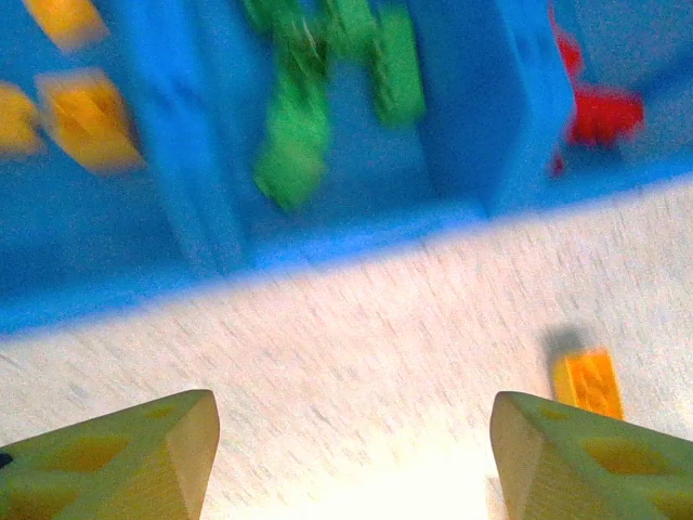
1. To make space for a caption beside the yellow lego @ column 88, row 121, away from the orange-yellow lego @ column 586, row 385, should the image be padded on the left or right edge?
Left.
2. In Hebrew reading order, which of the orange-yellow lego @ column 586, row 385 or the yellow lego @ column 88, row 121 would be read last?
The yellow lego.
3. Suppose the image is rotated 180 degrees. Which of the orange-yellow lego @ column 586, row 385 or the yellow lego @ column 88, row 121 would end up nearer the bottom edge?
The yellow lego.
